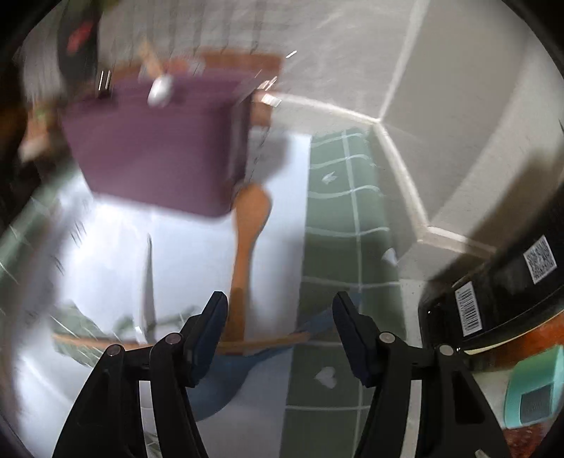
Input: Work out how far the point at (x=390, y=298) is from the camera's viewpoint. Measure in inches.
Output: 6.1
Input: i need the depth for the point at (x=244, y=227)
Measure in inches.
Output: 7.1
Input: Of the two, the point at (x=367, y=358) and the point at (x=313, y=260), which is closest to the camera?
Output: point at (x=367, y=358)
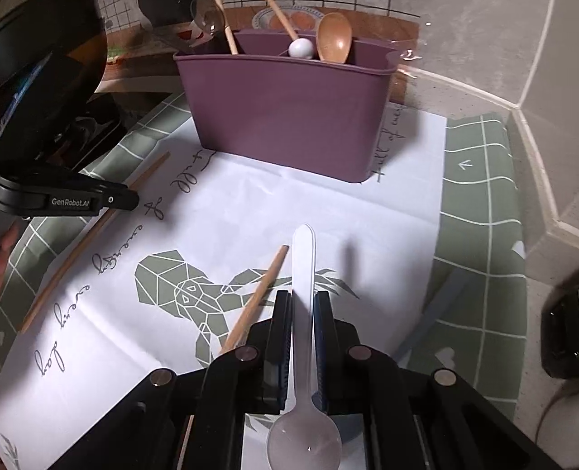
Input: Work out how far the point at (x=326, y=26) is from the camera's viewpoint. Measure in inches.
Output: 7.4
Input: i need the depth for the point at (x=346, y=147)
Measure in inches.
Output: 7.9
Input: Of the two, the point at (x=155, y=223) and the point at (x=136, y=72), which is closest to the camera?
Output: point at (x=155, y=223)
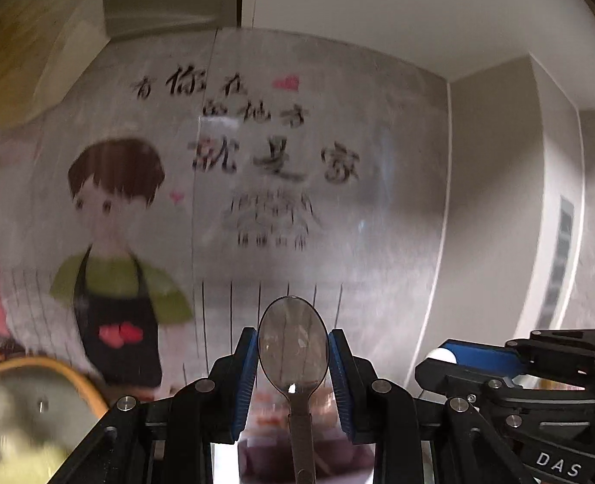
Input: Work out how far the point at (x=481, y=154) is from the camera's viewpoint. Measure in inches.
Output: 12.6
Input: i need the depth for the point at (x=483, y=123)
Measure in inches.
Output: 12.1
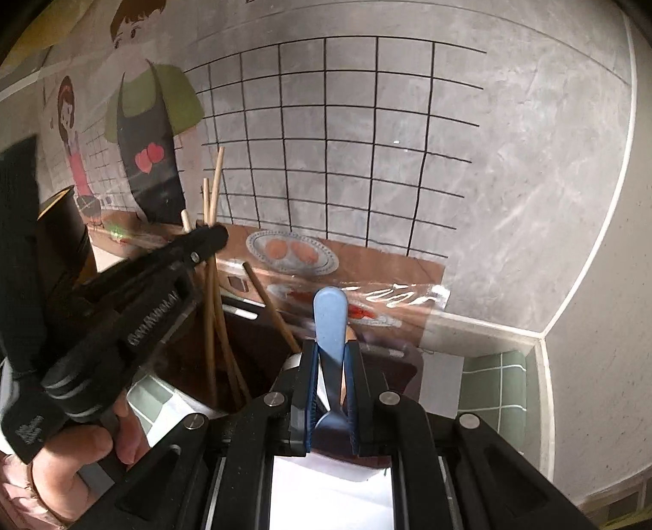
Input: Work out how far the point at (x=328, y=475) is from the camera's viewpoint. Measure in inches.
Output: 7.1
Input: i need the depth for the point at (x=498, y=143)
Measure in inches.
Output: 5.9
